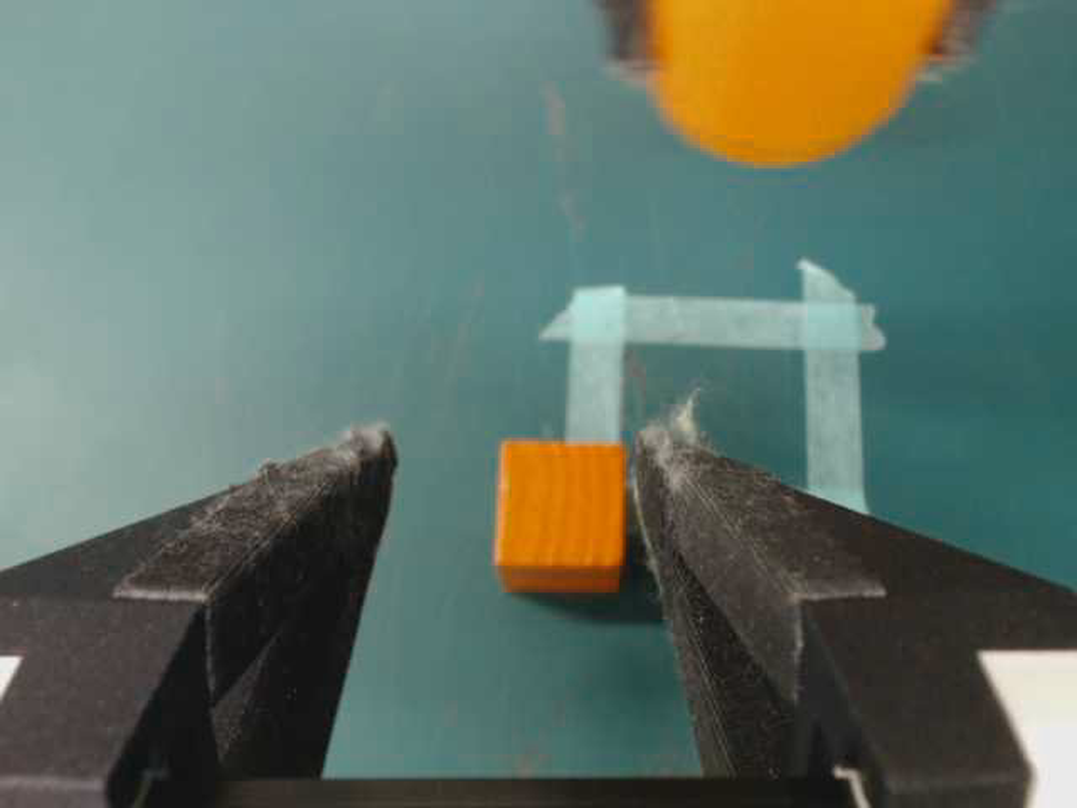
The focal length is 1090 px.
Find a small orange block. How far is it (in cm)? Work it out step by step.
Location: (559, 542)
Edge pixels: (497, 516), (625, 516)
Apparent span = 625 - 497 = 128 px
True span ~ 2.5 cm
Depth = focal length * true span / apparent span = 1090 * 2.5 / 128 = 21.3 cm
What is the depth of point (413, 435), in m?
0.245
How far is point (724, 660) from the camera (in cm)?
12.5
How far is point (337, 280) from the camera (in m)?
0.260
